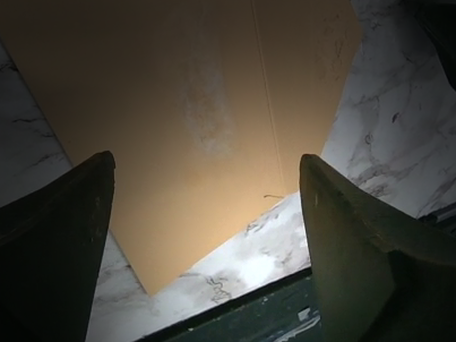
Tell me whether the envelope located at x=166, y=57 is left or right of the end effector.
Left
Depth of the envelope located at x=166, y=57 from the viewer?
20.3 centimeters
